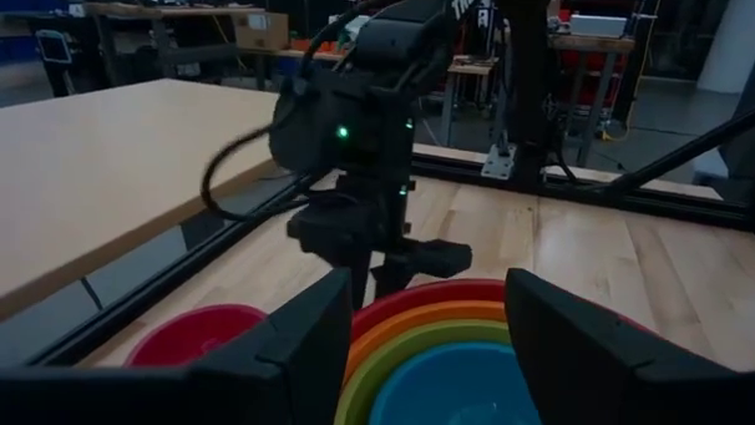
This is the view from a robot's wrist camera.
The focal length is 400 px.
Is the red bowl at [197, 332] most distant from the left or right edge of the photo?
Right.
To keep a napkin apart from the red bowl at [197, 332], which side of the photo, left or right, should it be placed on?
Right.
